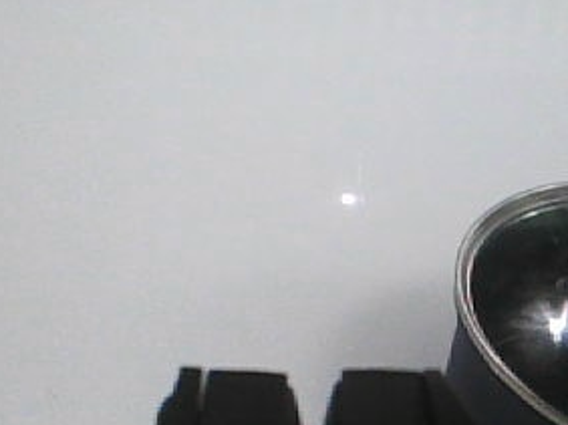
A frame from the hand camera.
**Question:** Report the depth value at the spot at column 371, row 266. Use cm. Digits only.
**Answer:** 53.1

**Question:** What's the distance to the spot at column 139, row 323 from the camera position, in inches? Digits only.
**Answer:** 19.3

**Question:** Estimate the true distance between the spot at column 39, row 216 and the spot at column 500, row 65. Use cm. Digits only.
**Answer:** 36.2

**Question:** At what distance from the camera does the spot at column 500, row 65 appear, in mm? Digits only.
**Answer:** 730

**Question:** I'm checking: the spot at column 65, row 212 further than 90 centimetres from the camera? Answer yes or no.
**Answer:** No.

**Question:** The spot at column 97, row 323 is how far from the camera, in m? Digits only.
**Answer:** 0.490

